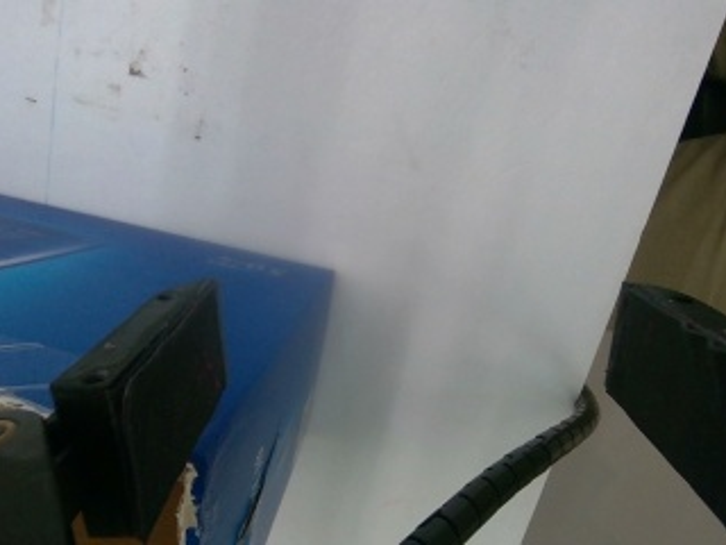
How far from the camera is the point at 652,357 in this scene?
0.290 feet

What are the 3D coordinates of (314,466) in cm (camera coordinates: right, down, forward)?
(-2.8, 11.1, 28.0)

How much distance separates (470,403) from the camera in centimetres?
26.2

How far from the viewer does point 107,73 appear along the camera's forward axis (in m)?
0.242

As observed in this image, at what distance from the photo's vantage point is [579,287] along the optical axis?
9.56 inches

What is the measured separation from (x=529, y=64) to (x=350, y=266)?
0.126 m

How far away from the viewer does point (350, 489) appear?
0.281 metres

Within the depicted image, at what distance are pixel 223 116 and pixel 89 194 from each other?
0.274 feet

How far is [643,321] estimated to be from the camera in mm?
90

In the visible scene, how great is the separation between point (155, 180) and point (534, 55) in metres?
0.193

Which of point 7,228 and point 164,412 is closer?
point 164,412

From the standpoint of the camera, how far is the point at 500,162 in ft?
0.765

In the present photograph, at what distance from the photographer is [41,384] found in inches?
3.61

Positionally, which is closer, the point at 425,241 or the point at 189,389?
the point at 189,389

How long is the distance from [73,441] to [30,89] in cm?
25.1

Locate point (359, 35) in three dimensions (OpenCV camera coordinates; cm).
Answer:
(-0.1, -10.9, 22.7)

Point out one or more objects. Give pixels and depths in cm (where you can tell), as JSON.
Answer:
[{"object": "box", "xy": [57, 307], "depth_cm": 13.0}, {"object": "ribbed black cable", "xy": [500, 478]}]
